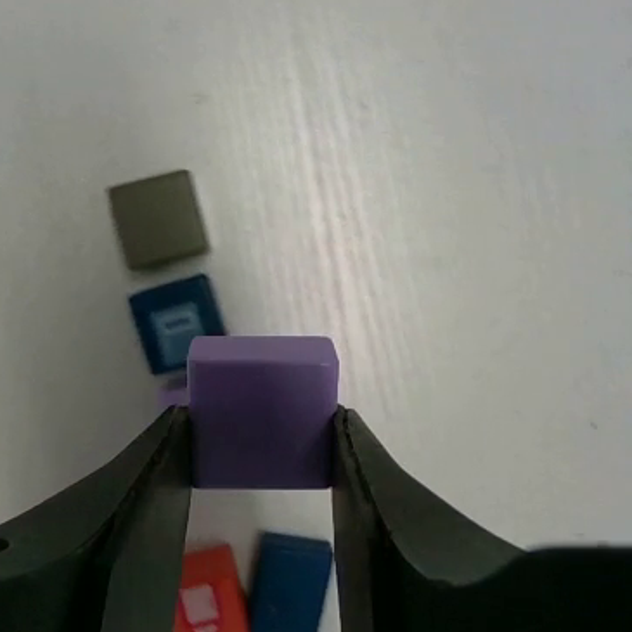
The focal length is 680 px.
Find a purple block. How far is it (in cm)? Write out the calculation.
Location: (264, 392)
Edges: (263, 338), (263, 487)
Size in the image = 487 - 338 = 149 px
Real size ≈ 3.2 cm
Depth = focal length · real size / size in the image = 680 · 3.2 / 149 = 14.6 cm
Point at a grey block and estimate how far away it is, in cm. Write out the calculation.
Location: (156, 210)
Edges: (147, 179), (168, 262)
Size in the image = √((168 - 147)² + (262 - 179)²) = 86 px
Real size ≈ 2.8 cm
Depth = focal length · real size / size in the image = 680 · 2.8 / 86 = 22.1 cm
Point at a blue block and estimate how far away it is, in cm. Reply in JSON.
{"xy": [295, 565], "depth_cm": 26.8}
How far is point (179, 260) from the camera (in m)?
0.241
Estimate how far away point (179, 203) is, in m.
0.231
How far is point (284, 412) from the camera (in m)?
0.140
